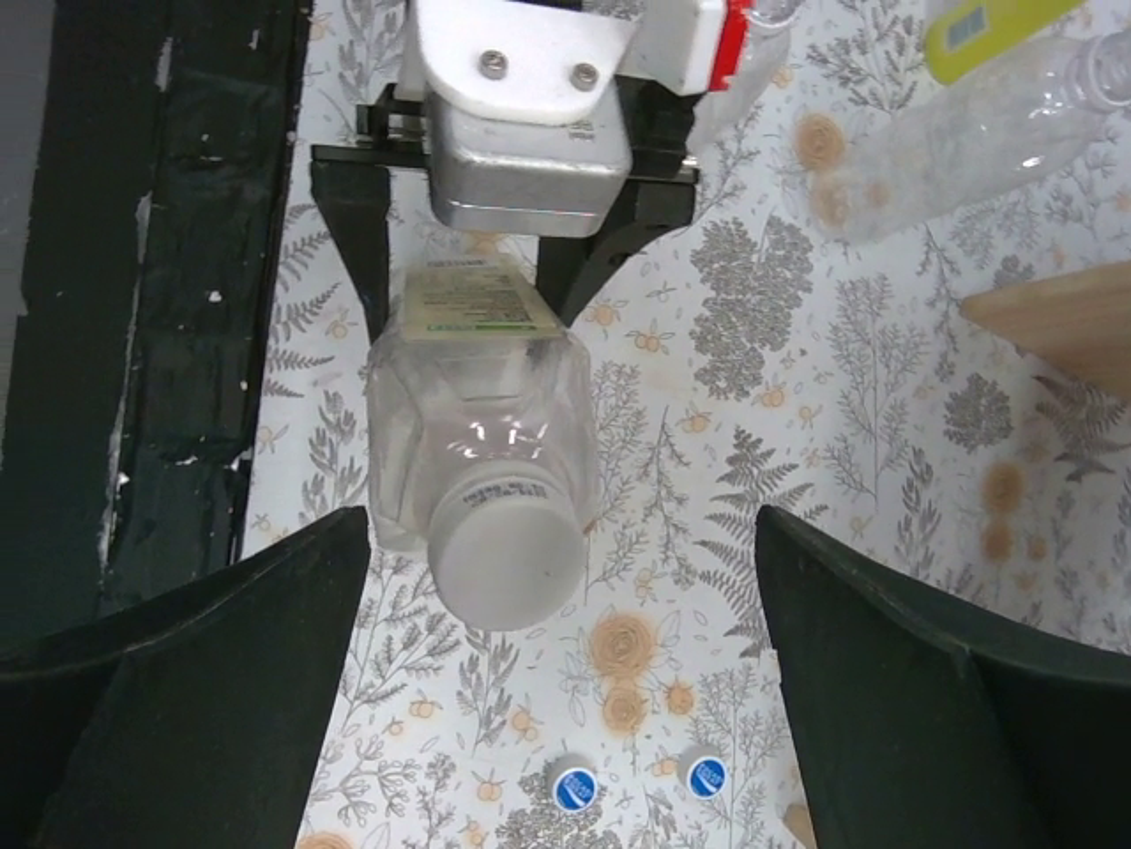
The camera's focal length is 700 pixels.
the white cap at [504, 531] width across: 0.039 m.
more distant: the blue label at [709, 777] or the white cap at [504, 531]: The blue label.
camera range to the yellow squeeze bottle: 0.455 m.
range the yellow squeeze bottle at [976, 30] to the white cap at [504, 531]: 0.498 m.
